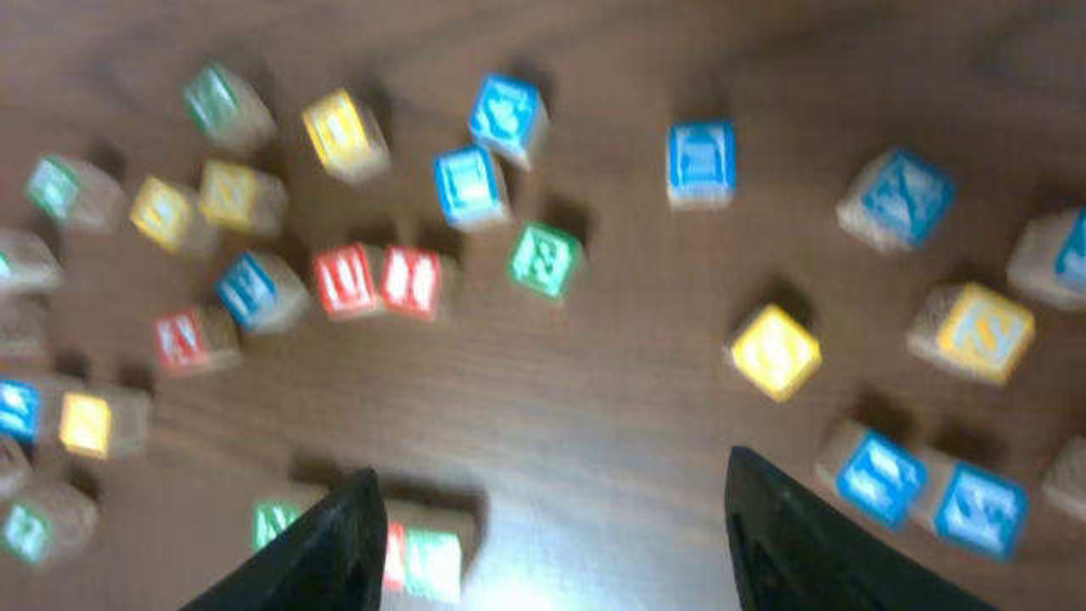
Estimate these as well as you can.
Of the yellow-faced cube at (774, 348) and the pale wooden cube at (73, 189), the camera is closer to the yellow-faced cube.
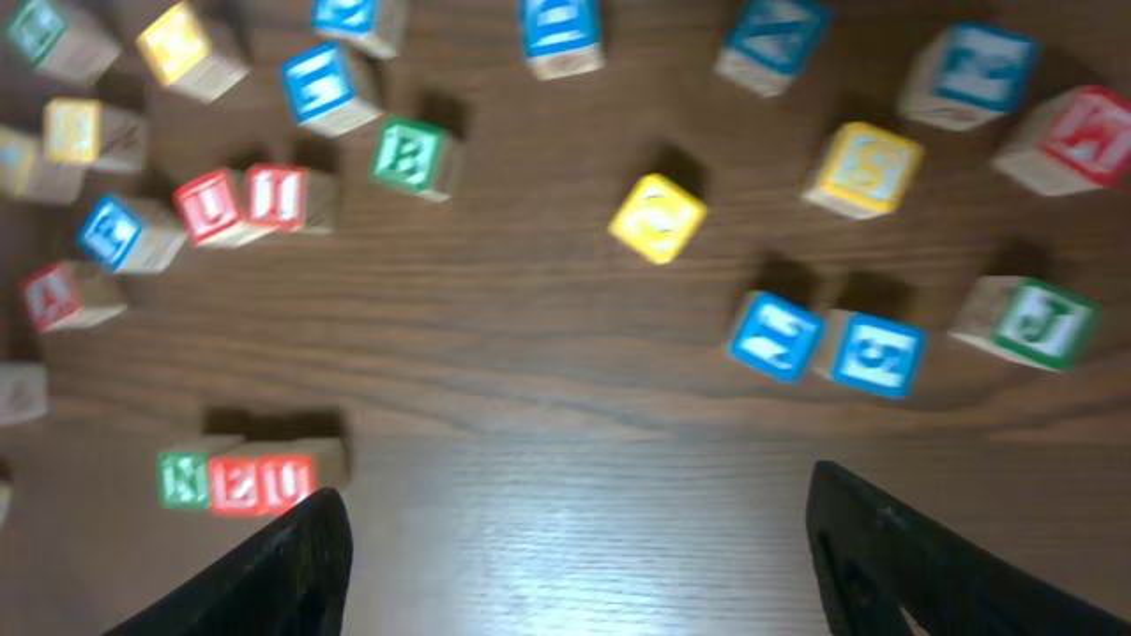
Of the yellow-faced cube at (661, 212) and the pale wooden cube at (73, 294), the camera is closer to the yellow-faced cube.
